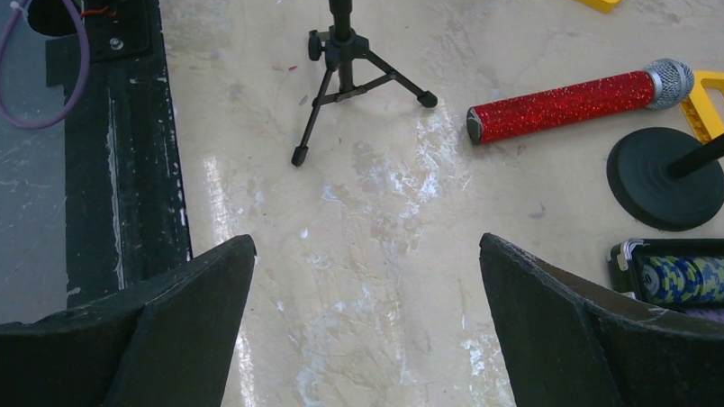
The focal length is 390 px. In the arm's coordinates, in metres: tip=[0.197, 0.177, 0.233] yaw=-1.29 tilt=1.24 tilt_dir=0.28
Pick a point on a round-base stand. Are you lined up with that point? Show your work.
Round-base stand: at (673, 203)
Where the gripper would land if it went straight down: (366, 326)
Error right in the image ≈ 0.294 m
Error up in the image ≈ 0.108 m
Image right, in the arm's axes = (cos(yaw), sin(yaw)) = (cos(-1.29), sin(-1.29)) = (0.277, -0.961)
Image up, in the arm's axes = (-sin(yaw), cos(yaw)) = (0.961, 0.277)
Move = error right · image right + error up · image up = 0.294 · (0.277, -0.961) + 0.108 · (0.961, 0.277) = (0.185, -0.253) m
Target = tip + move = (0.197, 0.177) + (0.185, -0.253) = (0.382, -0.076) m
Length of the move = √(0.185² + (-0.253)²) = 0.313 m
Lined up (within 0.02 m)? 0.313 ≥ 0.02, so no
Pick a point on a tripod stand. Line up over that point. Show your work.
Tripod stand: at (344, 47)
Where the gripper would land if it went straight down: (366, 326)
Error right in the image ≈ -0.019 m
Error up in the image ≈ 0.220 m
Image right, in the arm's axes = (cos(yaw), sin(yaw)) = (cos(-1.29), sin(-1.29)) = (0.277, -0.961)
Image up, in the arm's axes = (-sin(yaw), cos(yaw)) = (0.961, 0.277)
Move = error right · image right + error up · image up = -0.019 · (0.277, -0.961) + 0.220 · (0.961, 0.277) = (0.206, 0.079) m
Target = tip + move = (0.197, 0.177) + (0.206, 0.079) = (0.403, 0.256) m
Length of the move = √(0.206² + 0.079²) = 0.221 m
Lined up before the move (within 0.02 m)? 0.221 ≥ 0.02, so no
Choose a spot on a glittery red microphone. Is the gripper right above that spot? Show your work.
Glittery red microphone: at (655, 87)
Where the gripper would land if it went straight down: (366, 326)
Error right in the image ≈ 0.289 m
Error up in the image ≈ 0.220 m
Image right, in the arm's axes = (cos(yaw), sin(yaw)) = (cos(-1.29), sin(-1.29)) = (0.277, -0.961)
Image up, in the arm's axes = (-sin(yaw), cos(yaw)) = (0.961, 0.277)
Move = error right · image right + error up · image up = 0.289 · (0.277, -0.961) + 0.220 · (0.961, 0.277) = (0.291, -0.217) m
Target = tip + move = (0.197, 0.177) + (0.291, -0.217) = (0.488, -0.040) m
Length of the move = √(0.291² + (-0.217)²) = 0.363 m
Lined up (within 0.02 m)? 0.363 ≥ 0.02, so no
